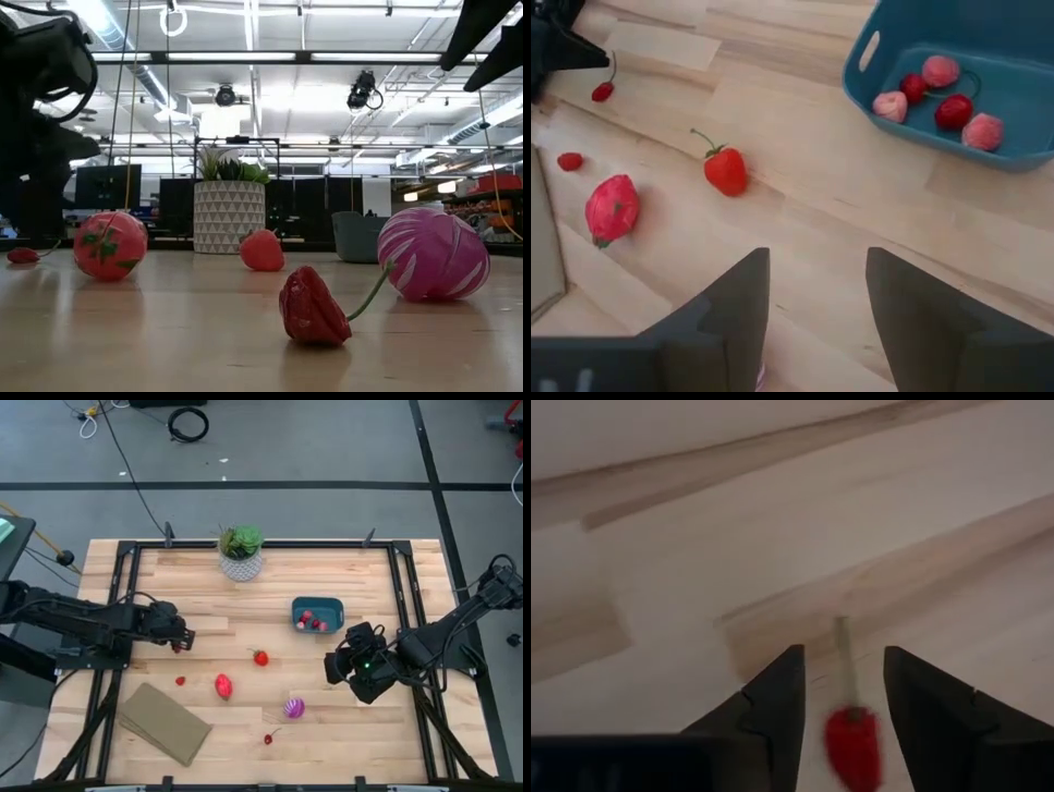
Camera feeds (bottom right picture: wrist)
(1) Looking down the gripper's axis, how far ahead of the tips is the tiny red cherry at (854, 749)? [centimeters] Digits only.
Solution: 0.7
